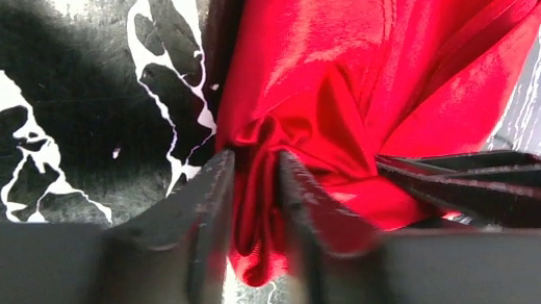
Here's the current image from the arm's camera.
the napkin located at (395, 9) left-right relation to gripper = right
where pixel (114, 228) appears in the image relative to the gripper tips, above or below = below
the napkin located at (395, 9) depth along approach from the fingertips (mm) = 71
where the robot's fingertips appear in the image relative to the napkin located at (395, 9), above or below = below
